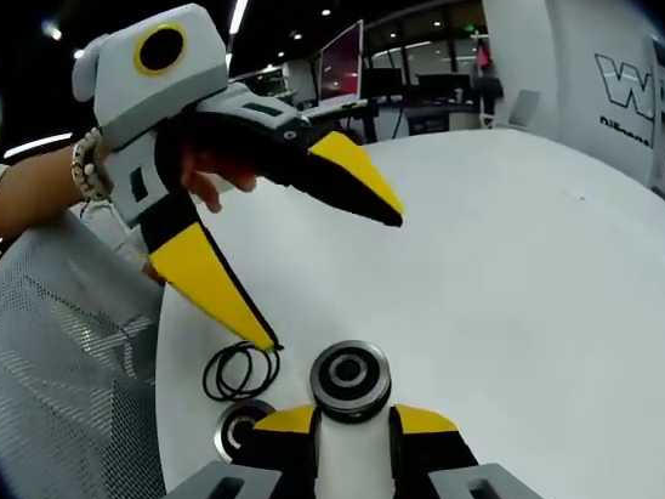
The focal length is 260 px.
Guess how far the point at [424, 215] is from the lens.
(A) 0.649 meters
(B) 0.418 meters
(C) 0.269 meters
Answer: (C) 0.269 meters
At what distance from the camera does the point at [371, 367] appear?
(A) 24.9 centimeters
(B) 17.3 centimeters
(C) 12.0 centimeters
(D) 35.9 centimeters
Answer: (C) 12.0 centimeters
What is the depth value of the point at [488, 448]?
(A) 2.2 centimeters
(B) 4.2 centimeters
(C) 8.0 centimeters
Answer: (C) 8.0 centimeters
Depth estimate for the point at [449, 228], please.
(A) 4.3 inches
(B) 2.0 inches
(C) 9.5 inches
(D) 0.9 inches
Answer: (C) 9.5 inches
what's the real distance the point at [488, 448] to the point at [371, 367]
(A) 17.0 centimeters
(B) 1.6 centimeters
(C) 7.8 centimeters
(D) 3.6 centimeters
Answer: (C) 7.8 centimeters
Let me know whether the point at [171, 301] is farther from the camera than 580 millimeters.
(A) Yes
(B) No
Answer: (B) No
